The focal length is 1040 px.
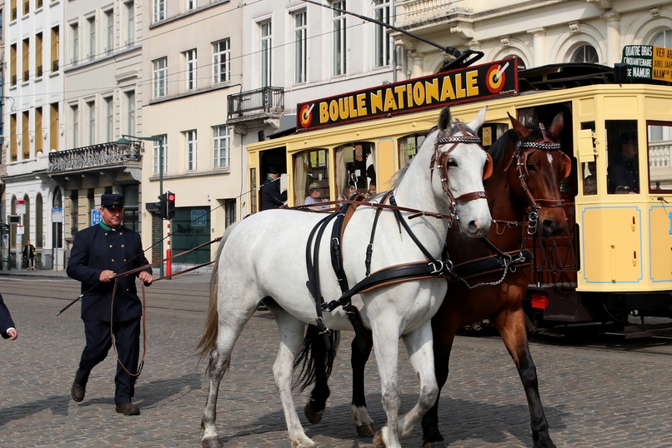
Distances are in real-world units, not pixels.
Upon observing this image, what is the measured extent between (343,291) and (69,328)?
1169 cm

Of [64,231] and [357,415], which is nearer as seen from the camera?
[357,415]

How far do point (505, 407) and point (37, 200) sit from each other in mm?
52828

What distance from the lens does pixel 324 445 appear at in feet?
24.2

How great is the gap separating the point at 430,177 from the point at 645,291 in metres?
7.18

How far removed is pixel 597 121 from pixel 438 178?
22.9 feet

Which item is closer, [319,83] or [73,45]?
[319,83]

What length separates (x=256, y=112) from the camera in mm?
38926

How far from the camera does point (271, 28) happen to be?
40.0m

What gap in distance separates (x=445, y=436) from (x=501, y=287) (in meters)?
1.34

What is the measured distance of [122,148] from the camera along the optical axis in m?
48.2

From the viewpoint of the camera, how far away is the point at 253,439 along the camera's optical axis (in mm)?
7633

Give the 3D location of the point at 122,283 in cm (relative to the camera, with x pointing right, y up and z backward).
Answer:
(-183, -51, -903)

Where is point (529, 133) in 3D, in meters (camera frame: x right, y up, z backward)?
(1.28, 0.60, -6.86)

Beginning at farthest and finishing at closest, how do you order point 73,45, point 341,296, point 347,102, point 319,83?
point 73,45 > point 319,83 > point 347,102 > point 341,296

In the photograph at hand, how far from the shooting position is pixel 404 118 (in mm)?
14963

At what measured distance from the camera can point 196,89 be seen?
144 feet

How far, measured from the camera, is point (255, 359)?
12.5 meters

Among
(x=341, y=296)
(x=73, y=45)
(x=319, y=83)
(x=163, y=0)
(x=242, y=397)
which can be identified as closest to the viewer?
(x=341, y=296)

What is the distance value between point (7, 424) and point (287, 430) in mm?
2445

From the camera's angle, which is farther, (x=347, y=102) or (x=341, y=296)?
(x=347, y=102)

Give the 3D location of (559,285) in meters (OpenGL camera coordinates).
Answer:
(2.82, -0.78, -13.15)

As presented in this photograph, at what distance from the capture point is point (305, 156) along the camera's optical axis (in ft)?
57.4
